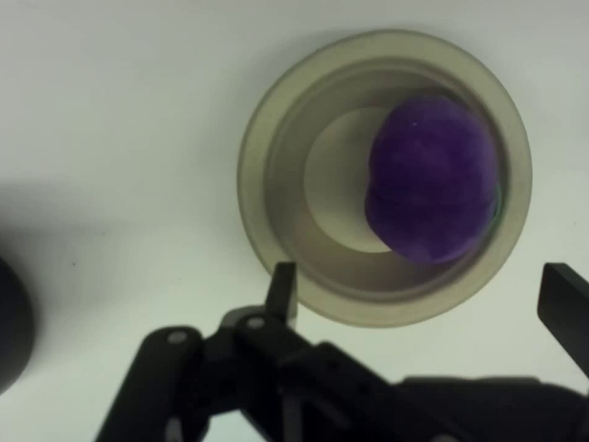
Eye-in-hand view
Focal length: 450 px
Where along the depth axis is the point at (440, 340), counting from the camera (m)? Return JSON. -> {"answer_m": 0.291}
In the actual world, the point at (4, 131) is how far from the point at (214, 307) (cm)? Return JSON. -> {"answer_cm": 15.6}
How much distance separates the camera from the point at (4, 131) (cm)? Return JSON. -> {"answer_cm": 26.9}
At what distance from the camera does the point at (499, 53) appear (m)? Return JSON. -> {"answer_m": 0.255}
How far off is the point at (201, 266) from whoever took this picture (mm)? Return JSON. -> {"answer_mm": 283}
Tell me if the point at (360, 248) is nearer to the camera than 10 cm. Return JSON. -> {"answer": false}
